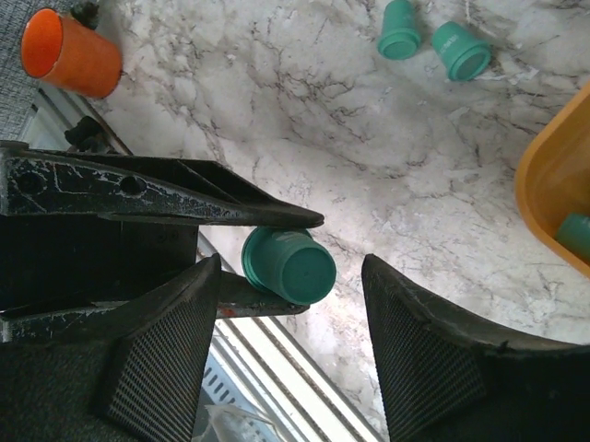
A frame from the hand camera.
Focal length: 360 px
how far do I still have to push forward to be even with the orange basket seen at 554,168 -> 5.0 inches
How far laterally do the gripper fingers have to travel to be aligned with the orange basket seen at 554,168? -> 8.0 inches to the right
